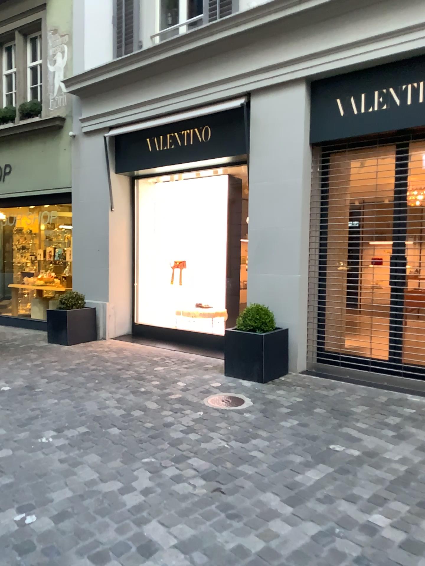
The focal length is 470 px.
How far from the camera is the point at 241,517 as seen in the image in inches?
91.6

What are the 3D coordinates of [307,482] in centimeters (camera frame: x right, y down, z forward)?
(55, 117, 266)

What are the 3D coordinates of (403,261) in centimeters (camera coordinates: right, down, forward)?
(185, -15, 452)

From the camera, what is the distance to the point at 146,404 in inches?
158

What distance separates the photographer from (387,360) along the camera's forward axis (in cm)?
473

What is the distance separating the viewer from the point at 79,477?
2.73 m

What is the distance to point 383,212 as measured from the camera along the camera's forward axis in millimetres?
4691

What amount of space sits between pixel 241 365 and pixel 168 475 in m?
2.22

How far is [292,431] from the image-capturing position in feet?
11.2

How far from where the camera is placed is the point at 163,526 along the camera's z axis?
7.38ft

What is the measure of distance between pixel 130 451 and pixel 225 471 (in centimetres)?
68

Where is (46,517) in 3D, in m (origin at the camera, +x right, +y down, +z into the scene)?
(-0.82, 1.20, 2.33)

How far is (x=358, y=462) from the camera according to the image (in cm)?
290

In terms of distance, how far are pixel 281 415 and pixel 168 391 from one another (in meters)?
1.17

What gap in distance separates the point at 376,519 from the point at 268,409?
64.5 inches

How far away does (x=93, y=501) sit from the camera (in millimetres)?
2465
